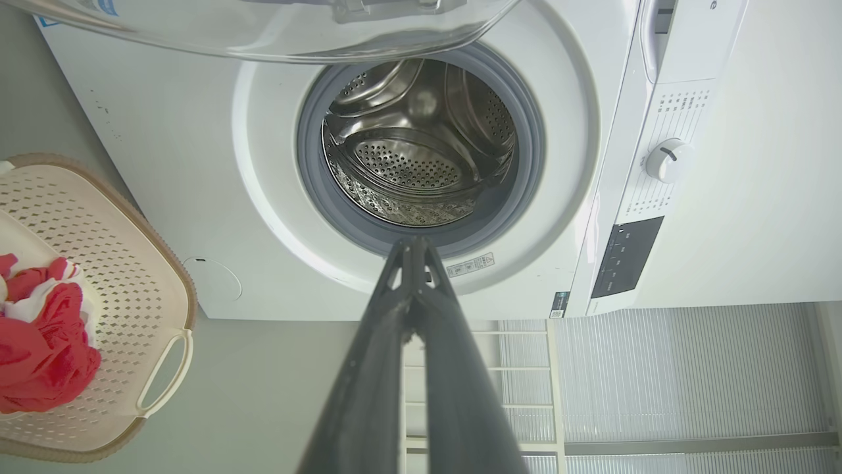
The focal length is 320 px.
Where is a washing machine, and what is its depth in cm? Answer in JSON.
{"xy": [381, 147], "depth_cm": 84.0}
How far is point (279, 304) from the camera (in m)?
0.61
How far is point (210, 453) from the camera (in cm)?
68.3
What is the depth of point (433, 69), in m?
0.73
